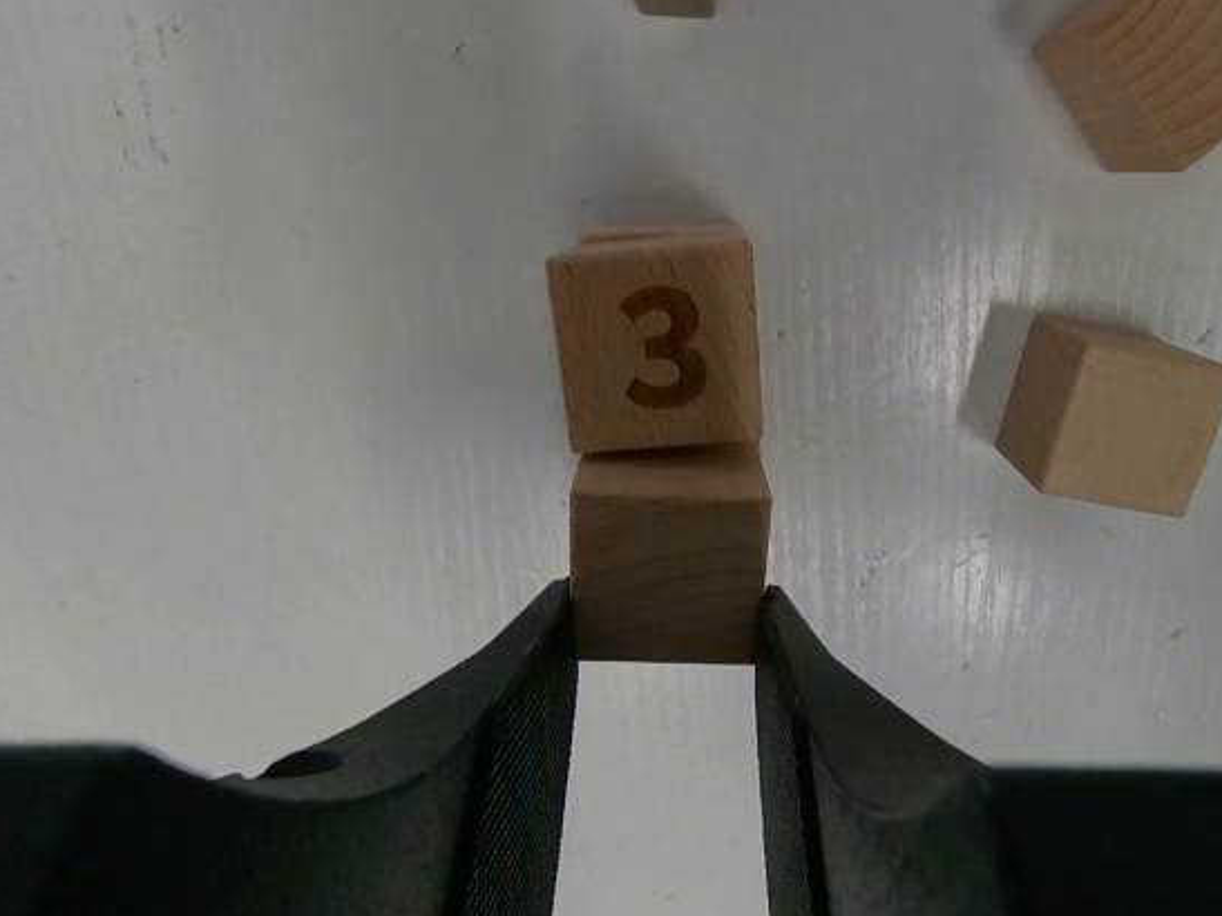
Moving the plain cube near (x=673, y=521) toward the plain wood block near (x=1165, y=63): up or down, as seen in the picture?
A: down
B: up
B
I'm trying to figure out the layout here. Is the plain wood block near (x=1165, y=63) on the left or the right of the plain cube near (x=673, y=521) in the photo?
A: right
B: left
A
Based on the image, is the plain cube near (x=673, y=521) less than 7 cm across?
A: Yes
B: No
A
